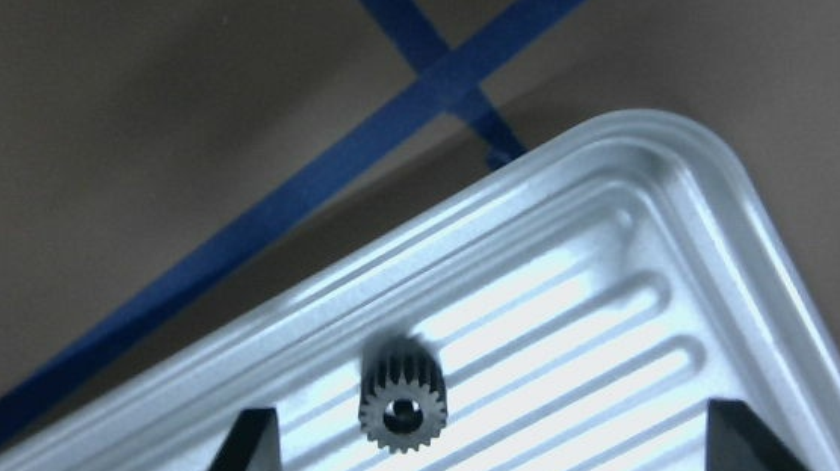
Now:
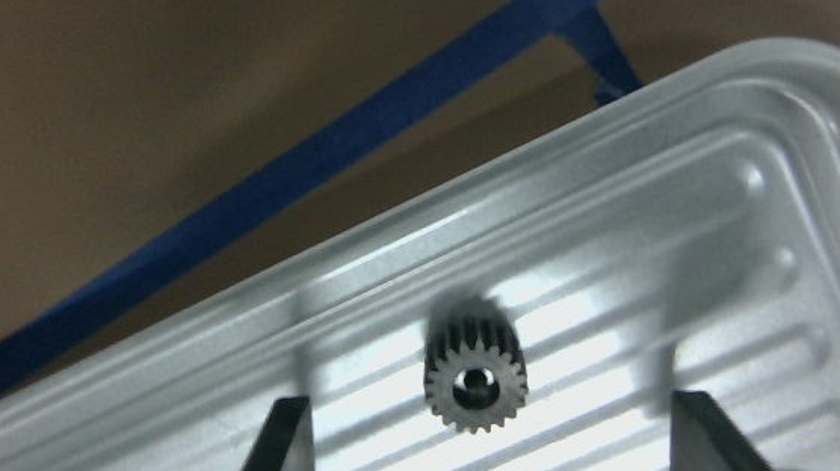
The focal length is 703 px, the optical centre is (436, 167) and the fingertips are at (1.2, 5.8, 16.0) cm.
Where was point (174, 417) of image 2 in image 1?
[147, 459]
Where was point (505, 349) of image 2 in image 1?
[424, 381]
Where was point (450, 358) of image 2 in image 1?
[378, 392]
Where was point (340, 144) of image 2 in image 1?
[270, 217]
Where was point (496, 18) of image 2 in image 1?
[395, 103]
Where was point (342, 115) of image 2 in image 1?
[270, 192]
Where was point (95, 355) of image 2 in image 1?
[74, 415]
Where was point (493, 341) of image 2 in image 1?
[414, 375]
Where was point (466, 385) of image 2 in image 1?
[395, 413]
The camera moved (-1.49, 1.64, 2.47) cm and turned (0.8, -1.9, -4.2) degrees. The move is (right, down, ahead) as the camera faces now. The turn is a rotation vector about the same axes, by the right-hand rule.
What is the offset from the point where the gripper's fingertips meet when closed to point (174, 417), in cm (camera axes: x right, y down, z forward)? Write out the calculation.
Same point in image 1: (147, 459)
Lens distortion: small
Corrected for the turn = (147, 459) rotated by (-0.8, 1.9, 4.2) degrees = (152, 446)
Parallax in y = 446 - 417 = 29 px
Pixels from centre = 446 - 167 = 279 px
Depth = (focal length × move down - pixels from centre × move ahead) / parallax = (703 × 1.64 - 279 × 2.47) / 29 = (1152.92 - 689.13) / 29 = 463.79 / 29 = 16.0 cm
Right of the camera = (x - centre x) × depth / focal length = (174 - 436) × 16.0 / 703 = -6.0 cm
Down from the camera = (y - centre y) × depth / focal length = (417 - 167) × 16.0 / 703 = 5.7 cm
From the fingertips = (right, down, depth) - fingertips = (-6.0, 5.7, 16.0) - (1.2, 5.8, 16.0) = (-7.2, -0.1, 0.0) cm
Between the fingers? no
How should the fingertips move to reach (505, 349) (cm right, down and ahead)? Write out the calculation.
Same point in image 1: (424, 381)
Lens distortion: small
Corrected for the turn = (424, 381) rotated by (-0.8, 1.9, 4.2) degrees = (431, 391)
Parallax in x = 431 - 505 = -74 px
Pixels from centre = 431 - 436 = -5 px
Depth = (focal length × move right - pixels from centre × move ahead) / parallax = (703 × (-1.49) - (-5) × 2.47) / (-74) = (-1047.47 - (-12.35)) / (-74) = -1035.12 / (-74) = 14.0 cm
Right of the camera = (x - centre x) × depth / focal length = (505 - 436) × 14.0 / 703 = 1.4 cm
Down from the camera = (y - centre y) × depth / focal length = (349 - 167) × 14.0 / 703 = 3.6 cm
From the fingertips = (right, down, depth) - fingertips = (1.4, 3.6, 14.0) - (1.2, 5.8, 16.0) = (0.2, -2.2, -2.0) cm
Between the fingers? no
